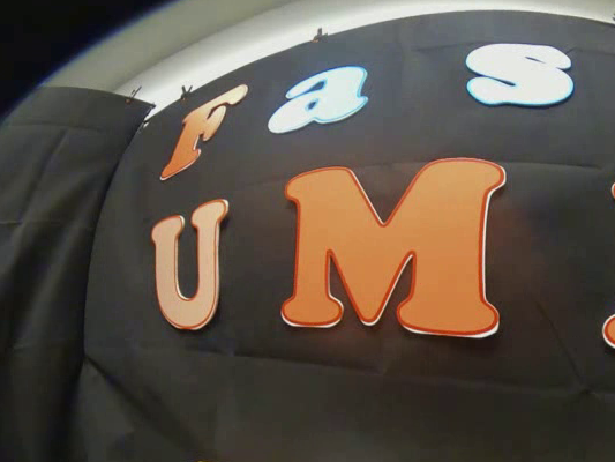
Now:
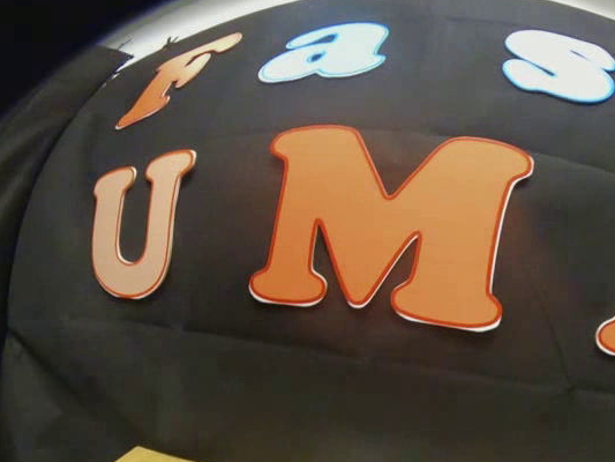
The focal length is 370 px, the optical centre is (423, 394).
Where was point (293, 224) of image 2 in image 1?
[310, 257]
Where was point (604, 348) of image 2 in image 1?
[614, 345]
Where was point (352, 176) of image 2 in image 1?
[351, 209]
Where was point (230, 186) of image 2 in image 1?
[258, 228]
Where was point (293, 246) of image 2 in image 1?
[312, 276]
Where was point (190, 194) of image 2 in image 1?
[229, 237]
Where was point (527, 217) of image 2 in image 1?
[510, 223]
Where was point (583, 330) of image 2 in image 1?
[587, 328]
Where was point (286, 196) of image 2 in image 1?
[302, 234]
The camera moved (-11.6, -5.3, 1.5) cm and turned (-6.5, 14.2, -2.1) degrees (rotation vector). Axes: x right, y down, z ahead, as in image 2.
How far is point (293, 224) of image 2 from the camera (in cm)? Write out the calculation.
Same point in image 1: (310, 257)
Lens distortion: too large to triangulate
Depth ≈ 43.6 cm
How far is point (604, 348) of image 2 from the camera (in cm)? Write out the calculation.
Same point in image 1: (614, 345)
Lens distortion: too large to triangulate
Depth ≈ 50.7 cm
